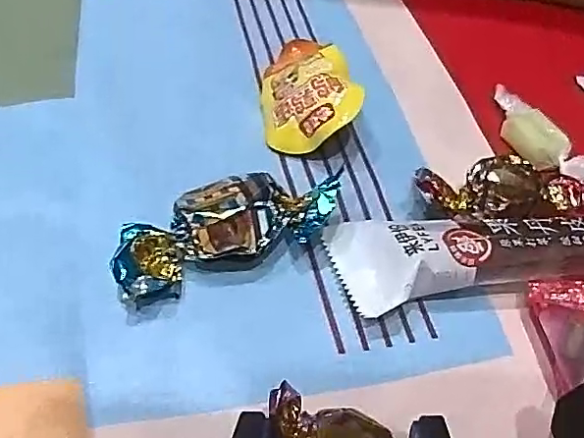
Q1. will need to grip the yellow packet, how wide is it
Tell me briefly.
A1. In reality, the yellow packet is 1.2 in wide.

